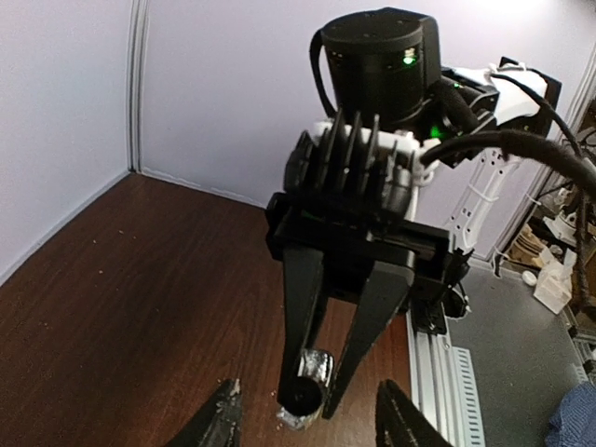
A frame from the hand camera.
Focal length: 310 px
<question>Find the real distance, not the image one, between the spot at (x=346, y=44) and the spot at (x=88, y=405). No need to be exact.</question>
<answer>About 45cm apart.</answer>
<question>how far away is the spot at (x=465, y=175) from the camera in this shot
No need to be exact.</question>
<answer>66cm from the camera.</answer>
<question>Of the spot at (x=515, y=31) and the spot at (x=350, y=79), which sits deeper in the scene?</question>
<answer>The spot at (x=515, y=31) is further.</answer>
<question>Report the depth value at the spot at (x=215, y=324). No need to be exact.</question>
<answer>Close to 45cm.</answer>
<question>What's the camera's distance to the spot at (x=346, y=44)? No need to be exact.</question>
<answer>Roughly 14cm from the viewpoint.</answer>
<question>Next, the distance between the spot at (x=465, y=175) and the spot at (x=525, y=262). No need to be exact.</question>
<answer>It's about 39cm.</answer>
